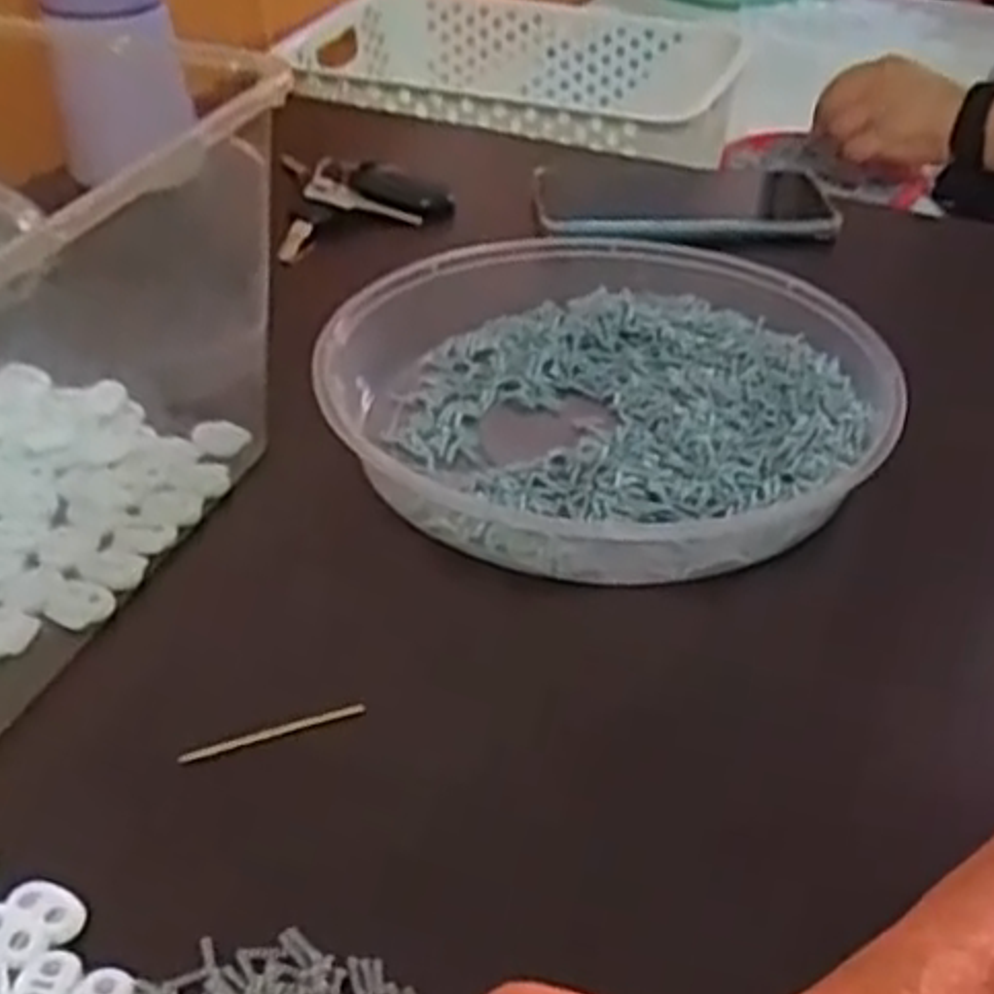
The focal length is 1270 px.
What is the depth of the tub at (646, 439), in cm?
53.2
